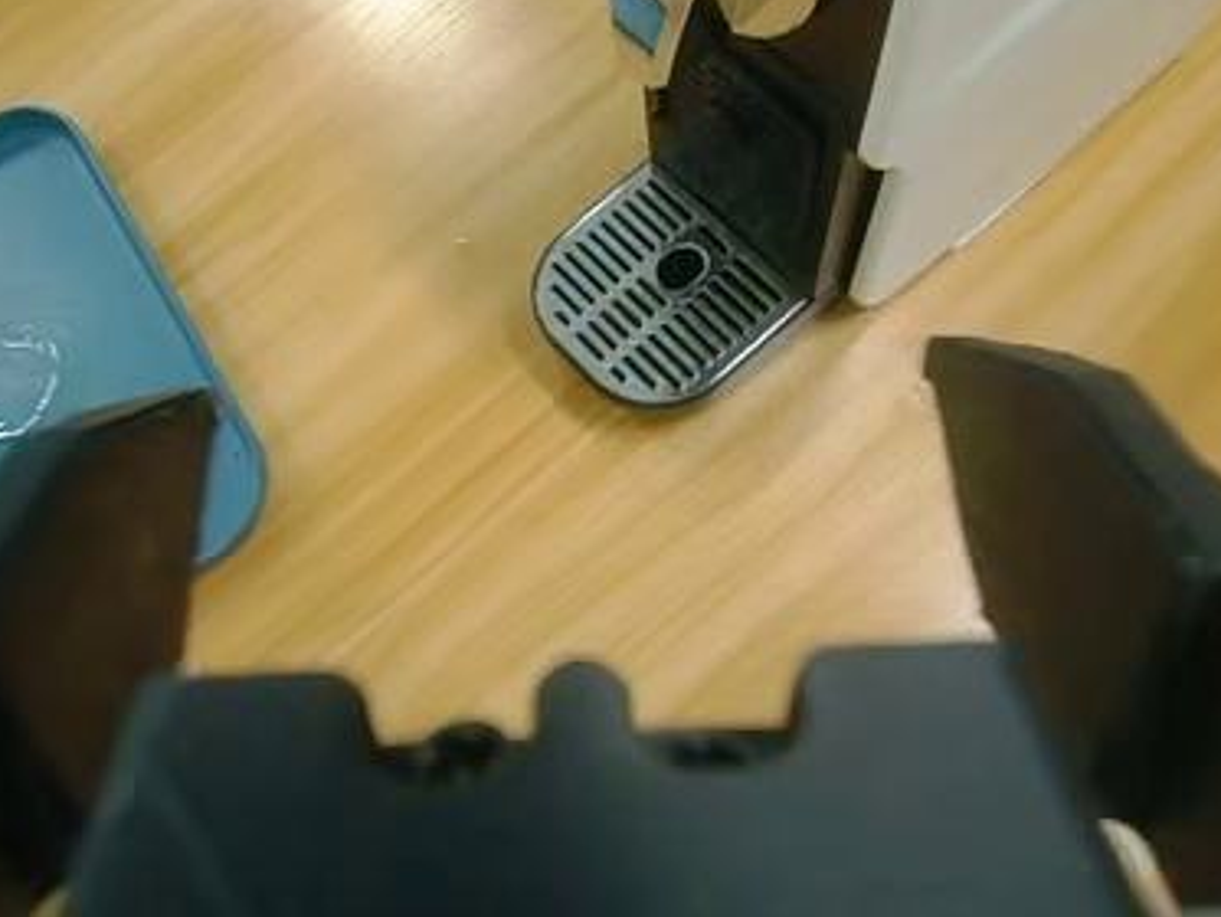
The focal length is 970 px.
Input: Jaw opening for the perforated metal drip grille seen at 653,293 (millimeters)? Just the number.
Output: 82
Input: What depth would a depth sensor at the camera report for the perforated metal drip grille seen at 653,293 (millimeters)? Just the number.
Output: 348
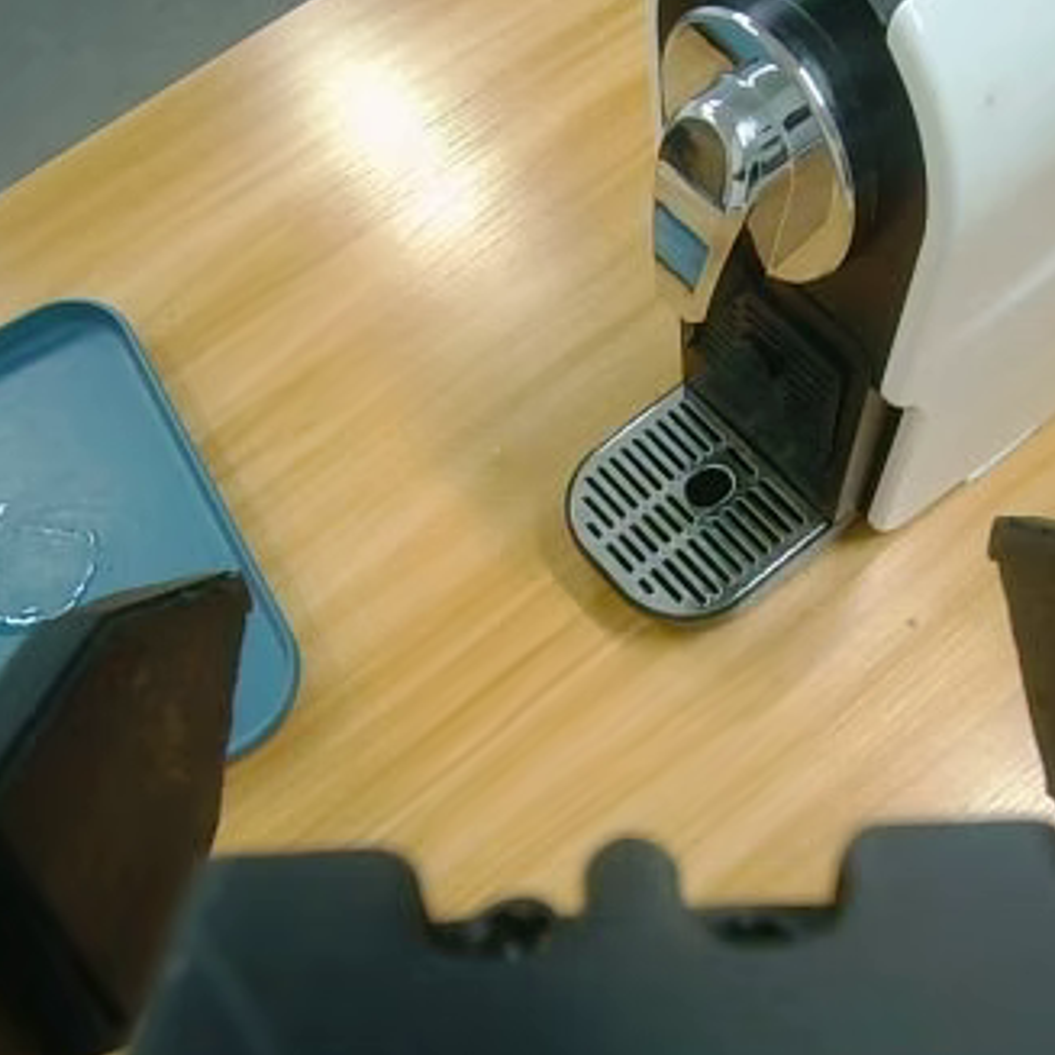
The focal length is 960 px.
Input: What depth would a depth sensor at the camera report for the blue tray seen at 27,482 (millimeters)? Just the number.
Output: 412
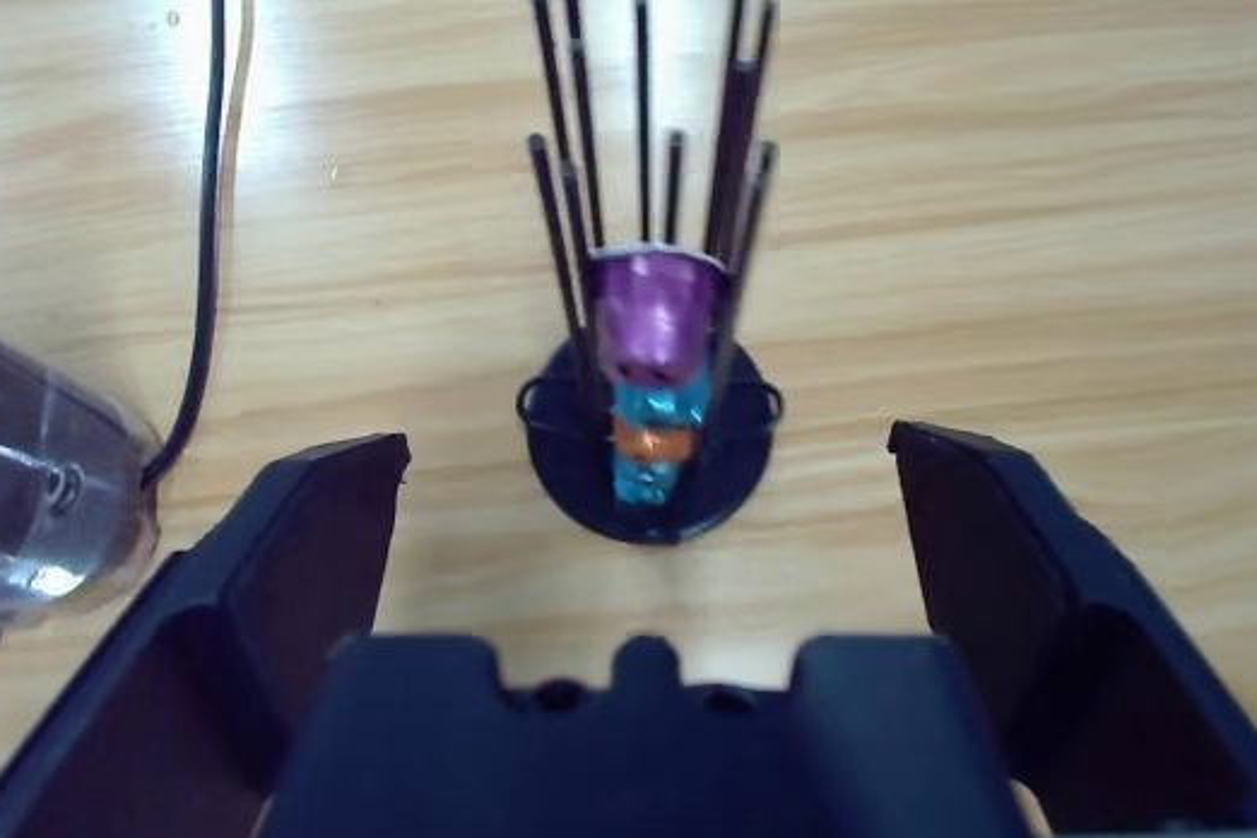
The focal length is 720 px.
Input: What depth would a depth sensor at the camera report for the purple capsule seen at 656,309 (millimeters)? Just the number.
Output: 180
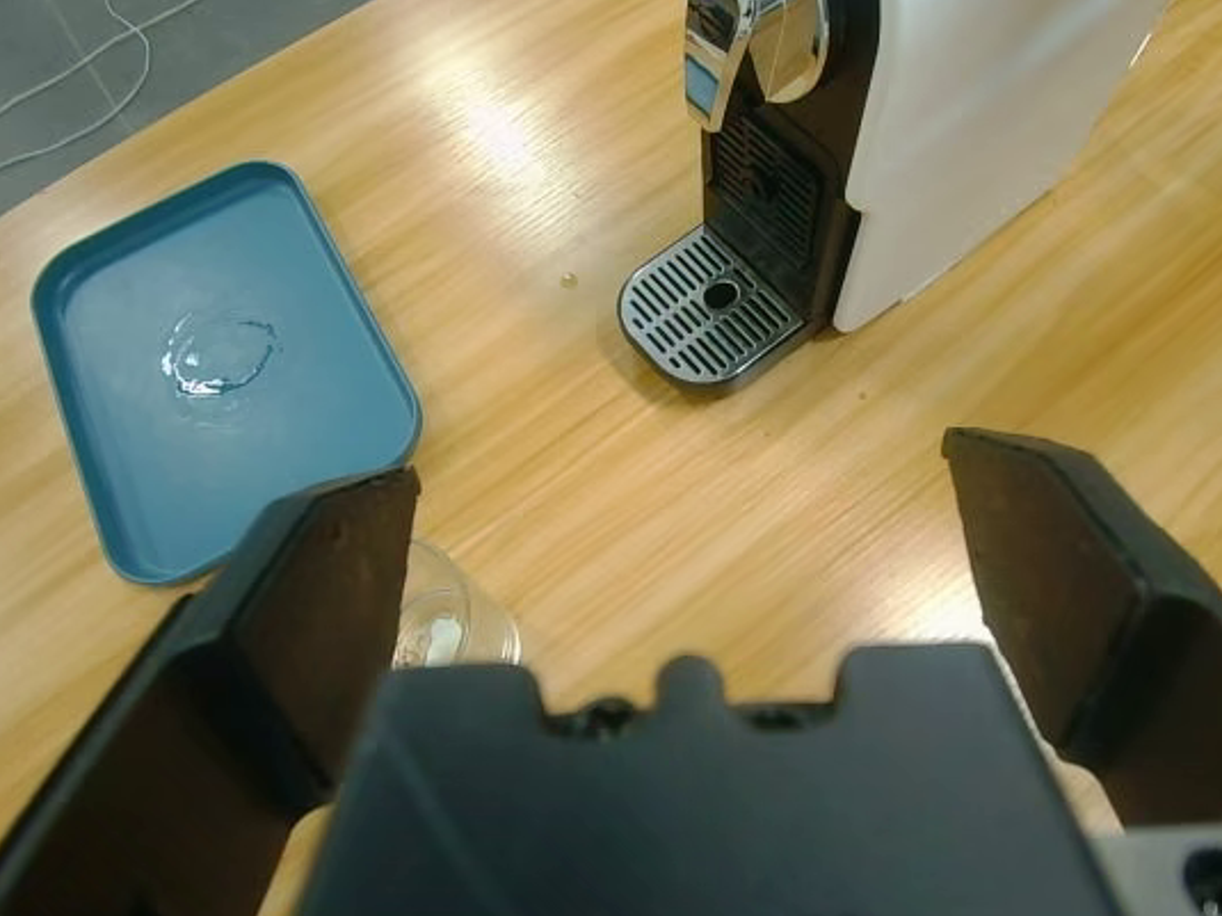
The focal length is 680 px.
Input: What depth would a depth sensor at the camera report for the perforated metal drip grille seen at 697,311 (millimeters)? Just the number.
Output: 355
